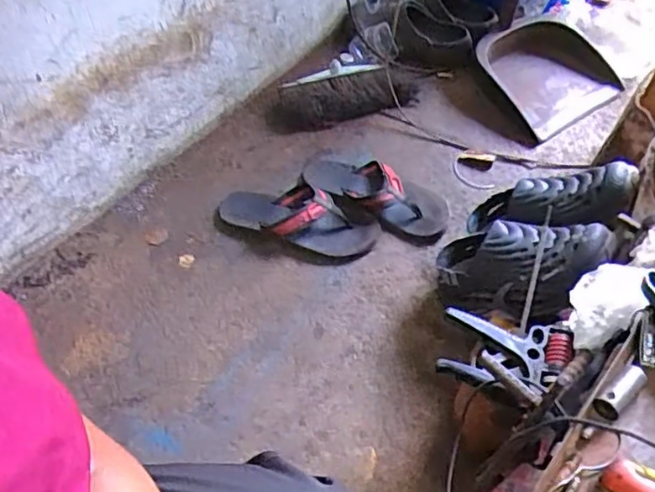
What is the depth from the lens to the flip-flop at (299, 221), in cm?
100.0
